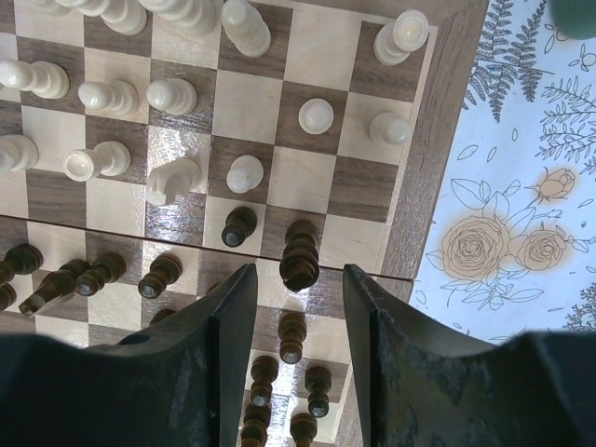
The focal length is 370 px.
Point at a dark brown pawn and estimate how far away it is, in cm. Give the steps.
Pixel: (292, 323)
Opposite edges: (280, 338), (304, 338)
Size in the image = 304 - 280 = 24 px
Physical size ≈ 1.3 cm
Depth = focal length × physical size / size in the image = 370 × 1.3 / 24 = 20.0 cm
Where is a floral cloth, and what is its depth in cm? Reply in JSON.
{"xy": [507, 267], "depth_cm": 22.1}
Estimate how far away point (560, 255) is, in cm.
21.8
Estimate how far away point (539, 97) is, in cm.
19.1
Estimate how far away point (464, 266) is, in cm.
22.1
